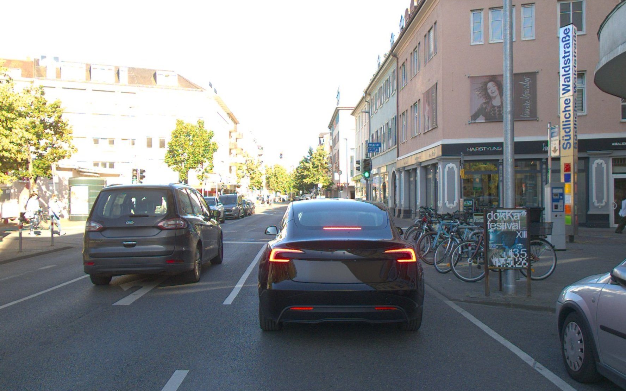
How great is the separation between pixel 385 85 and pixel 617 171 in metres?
22.4

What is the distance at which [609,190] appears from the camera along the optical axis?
24.9m

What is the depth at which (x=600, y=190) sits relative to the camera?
24.9m

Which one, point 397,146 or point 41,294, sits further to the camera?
point 397,146

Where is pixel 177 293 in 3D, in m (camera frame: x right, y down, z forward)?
(-2.17, 1.50, 9.16)

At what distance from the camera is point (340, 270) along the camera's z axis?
568 cm

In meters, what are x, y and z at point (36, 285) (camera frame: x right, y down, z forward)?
(-5.02, 1.56, 10.39)

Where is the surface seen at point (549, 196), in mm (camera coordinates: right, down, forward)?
(6124, 23, 14653)

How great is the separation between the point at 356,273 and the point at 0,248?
15.9 m

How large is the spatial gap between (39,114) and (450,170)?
76.5 ft

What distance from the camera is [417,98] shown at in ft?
108

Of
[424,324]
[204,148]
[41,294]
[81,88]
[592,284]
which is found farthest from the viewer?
[81,88]

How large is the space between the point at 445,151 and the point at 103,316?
22066 mm

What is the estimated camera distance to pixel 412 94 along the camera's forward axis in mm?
34565

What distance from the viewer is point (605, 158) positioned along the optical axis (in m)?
25.0

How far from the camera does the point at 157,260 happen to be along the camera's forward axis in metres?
8.99

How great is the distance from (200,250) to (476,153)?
19.2 meters

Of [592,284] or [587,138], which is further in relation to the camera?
[587,138]

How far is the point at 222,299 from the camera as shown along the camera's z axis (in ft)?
27.7

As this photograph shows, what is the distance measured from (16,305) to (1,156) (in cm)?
1486

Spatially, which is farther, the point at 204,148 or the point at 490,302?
the point at 204,148

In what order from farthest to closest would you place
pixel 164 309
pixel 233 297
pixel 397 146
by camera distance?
pixel 397 146 > pixel 233 297 > pixel 164 309

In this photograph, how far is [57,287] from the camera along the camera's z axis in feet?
33.3
